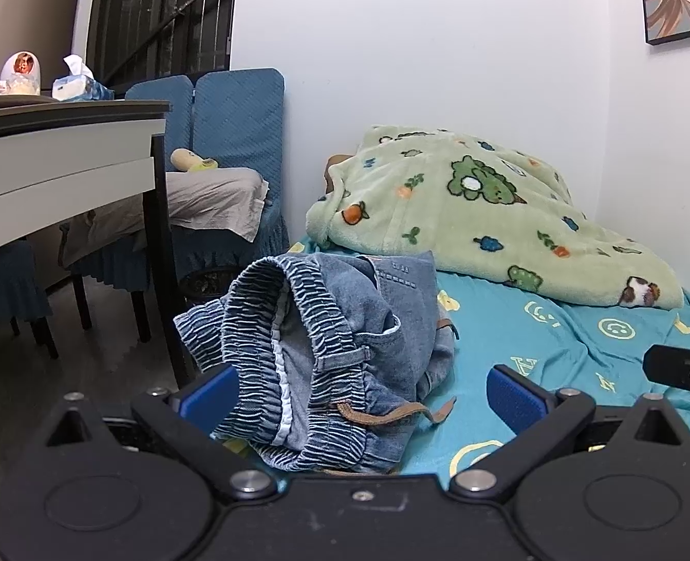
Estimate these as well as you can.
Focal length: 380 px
From this vantage point, how far off is pixel (349, 24) (inches)? Answer in JSON.
=> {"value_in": 45.1}
Which object, pixel (137, 321) or the jeans at (335, 358), has more distance to the camera? Answer in JSON.
=> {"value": "pixel (137, 321)"}
Can you measure the waistband at (253, 317) to the jeans at (335, 358) (inches)? Answer in JSON.
=> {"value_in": 3.0}
How far is the waistband at (253, 317) from where the picture was taken (inches)? Answer in JSON.
=> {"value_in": 11.9}
Who's closer to the camera, pixel (108, 48) or pixel (335, 167)? Answer in JSON.
=> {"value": "pixel (335, 167)"}
